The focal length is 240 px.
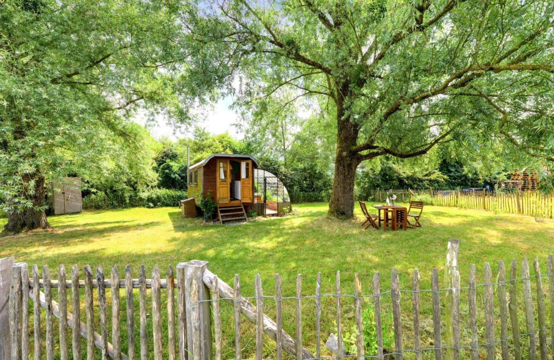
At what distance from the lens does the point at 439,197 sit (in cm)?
1566

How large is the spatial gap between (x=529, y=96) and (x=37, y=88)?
1101 centimetres

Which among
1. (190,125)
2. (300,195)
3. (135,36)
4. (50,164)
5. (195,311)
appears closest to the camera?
(195,311)

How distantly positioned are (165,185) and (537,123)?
2241 centimetres

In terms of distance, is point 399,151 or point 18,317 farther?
point 399,151

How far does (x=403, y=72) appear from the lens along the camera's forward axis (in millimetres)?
5645

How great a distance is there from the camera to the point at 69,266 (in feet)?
17.5

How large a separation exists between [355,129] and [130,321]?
949 cm

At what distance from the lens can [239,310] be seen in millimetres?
1789

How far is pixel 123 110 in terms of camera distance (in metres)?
10.1

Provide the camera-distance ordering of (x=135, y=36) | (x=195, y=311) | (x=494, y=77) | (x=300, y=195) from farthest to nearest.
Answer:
1. (x=300, y=195)
2. (x=135, y=36)
3. (x=494, y=77)
4. (x=195, y=311)

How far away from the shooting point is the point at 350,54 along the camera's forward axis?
24.6ft

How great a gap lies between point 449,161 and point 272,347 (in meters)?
10.4

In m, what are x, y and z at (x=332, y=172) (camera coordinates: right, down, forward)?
(4.91, -0.67, 20.80)

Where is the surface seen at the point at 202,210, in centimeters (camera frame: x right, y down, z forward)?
(-371, 149, 1170)

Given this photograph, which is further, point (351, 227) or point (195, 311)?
point (351, 227)

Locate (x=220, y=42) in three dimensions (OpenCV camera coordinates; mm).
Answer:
(-1530, -3734, 6383)

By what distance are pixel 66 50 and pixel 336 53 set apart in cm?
800

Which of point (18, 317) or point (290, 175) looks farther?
point (290, 175)

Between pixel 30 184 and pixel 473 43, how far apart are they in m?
10.4

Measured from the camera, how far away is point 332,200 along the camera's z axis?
1052cm

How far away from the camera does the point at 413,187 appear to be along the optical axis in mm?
20375

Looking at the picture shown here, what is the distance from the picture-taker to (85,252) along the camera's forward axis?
640 cm
